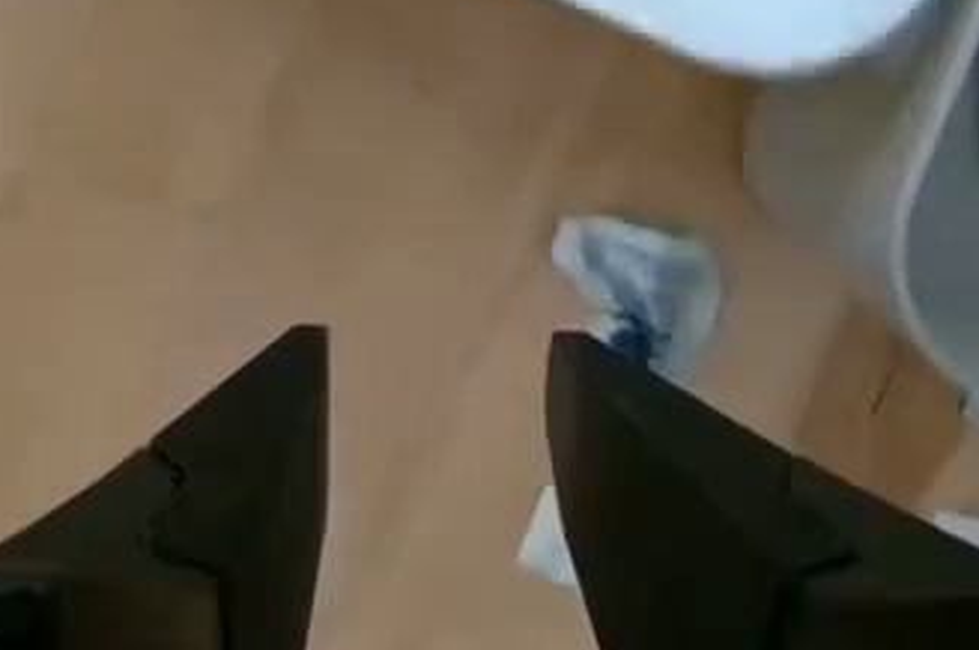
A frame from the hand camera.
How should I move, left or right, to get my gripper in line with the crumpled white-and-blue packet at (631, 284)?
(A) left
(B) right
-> B
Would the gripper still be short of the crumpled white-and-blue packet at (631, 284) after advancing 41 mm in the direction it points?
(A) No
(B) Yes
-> B
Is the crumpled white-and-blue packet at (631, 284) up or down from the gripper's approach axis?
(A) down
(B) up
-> A
